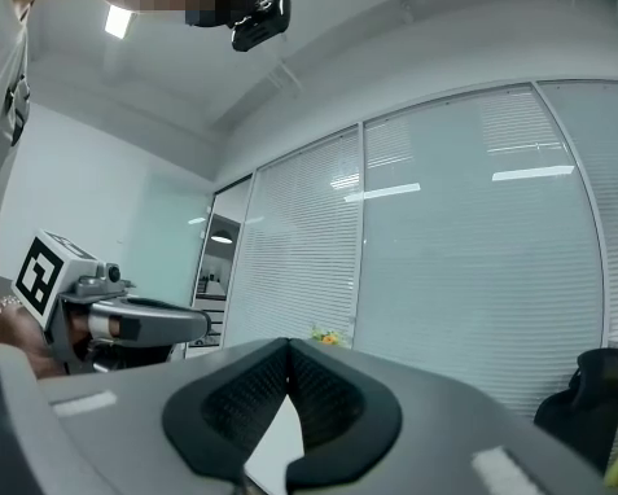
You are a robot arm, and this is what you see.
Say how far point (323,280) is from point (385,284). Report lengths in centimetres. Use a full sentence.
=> As the crow flies, point (323,280) to point (385,284) is 34.3 cm.
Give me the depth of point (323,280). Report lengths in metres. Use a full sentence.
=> In this image, the depth of point (323,280) is roughly 1.088 m.
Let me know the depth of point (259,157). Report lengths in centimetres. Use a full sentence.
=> Point (259,157) sits 185.8 cm from the camera.
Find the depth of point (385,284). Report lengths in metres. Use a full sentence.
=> The range from the camera to point (385,284) is 0.885 m.
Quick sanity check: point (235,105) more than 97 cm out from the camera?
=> yes
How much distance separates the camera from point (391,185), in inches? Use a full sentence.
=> The camera is separated from point (391,185) by 38.8 in.
